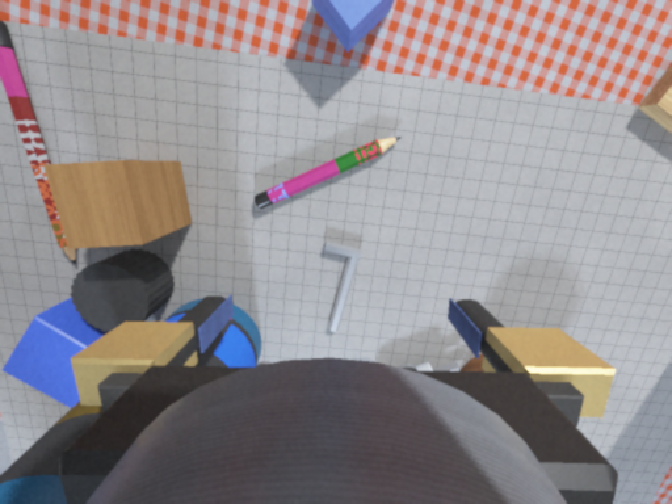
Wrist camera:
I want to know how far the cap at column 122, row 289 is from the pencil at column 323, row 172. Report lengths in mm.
126
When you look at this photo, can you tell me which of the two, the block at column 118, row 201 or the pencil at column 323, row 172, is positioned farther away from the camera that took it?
pencil
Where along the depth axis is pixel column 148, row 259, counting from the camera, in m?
0.182
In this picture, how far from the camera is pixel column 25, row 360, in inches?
6.7
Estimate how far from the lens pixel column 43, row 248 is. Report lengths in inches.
7.4
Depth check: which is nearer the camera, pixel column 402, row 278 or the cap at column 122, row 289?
cap at column 122, row 289
